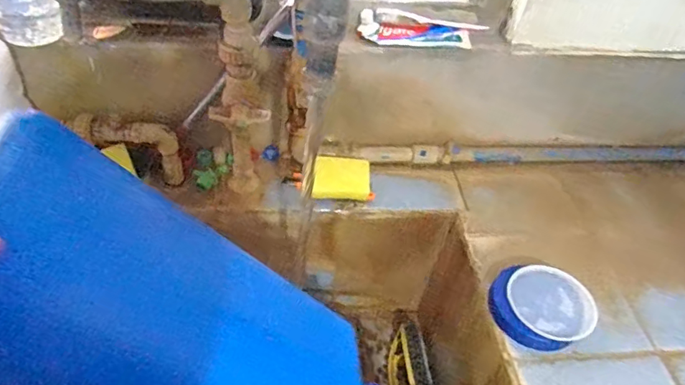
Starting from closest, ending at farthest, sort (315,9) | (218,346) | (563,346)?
(315,9) < (218,346) < (563,346)

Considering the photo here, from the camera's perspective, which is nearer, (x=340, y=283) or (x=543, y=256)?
(x=543, y=256)

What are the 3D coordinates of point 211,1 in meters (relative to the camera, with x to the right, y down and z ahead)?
(-0.148, -0.216, 0.553)

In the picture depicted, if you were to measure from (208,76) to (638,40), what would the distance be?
2.139 ft

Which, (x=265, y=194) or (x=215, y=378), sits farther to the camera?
(x=265, y=194)

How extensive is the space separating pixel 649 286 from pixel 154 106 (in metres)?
0.76

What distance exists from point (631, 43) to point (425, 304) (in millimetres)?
556

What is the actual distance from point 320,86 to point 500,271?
0.44 m

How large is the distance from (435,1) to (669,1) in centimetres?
33.7

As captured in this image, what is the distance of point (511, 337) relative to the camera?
0.66 m

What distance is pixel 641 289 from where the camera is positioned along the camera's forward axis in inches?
28.43

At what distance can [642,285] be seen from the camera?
0.73m

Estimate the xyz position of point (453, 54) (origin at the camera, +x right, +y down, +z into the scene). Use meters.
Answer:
(0.172, -0.215, 0.773)

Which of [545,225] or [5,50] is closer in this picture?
[5,50]

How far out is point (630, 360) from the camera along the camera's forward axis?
2.129ft

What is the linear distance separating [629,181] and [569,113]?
18.1cm

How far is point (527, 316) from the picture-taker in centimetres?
65.1

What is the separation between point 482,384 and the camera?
697 mm

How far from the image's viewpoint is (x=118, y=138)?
72.5 cm

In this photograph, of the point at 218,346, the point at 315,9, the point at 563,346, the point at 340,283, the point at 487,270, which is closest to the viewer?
the point at 315,9

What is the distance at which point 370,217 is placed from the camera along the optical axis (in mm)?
799

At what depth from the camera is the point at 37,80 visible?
68.1 centimetres

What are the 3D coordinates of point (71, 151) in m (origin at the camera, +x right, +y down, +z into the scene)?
(-0.198, -0.030, 0.359)
